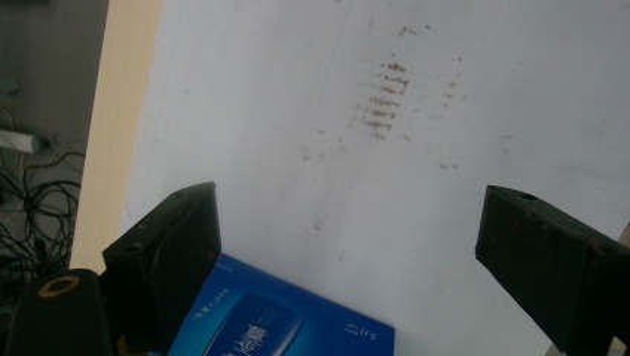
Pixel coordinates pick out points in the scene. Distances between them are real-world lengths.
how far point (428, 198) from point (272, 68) Roughly 199 mm
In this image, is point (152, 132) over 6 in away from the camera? Yes
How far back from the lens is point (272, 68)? Roughly 321 mm
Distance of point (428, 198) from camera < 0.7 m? Yes
